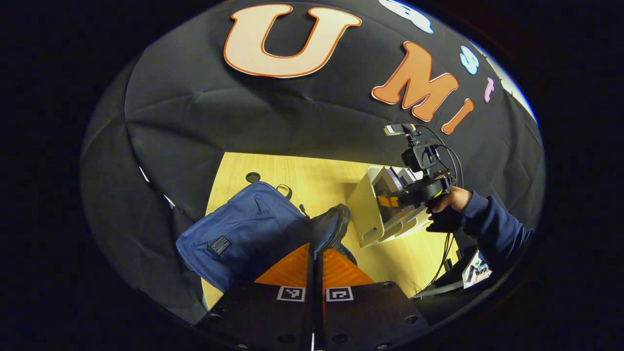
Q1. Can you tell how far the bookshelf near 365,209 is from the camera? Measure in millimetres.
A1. About 481 millimetres

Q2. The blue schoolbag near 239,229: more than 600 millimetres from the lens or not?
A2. No

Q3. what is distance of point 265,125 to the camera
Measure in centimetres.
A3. About 50.7 centimetres

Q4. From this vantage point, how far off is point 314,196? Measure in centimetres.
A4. About 58.7 centimetres

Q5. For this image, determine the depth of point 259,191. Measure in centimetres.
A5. About 39.3 centimetres

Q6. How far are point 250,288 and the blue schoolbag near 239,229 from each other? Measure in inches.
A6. About 11.8 inches

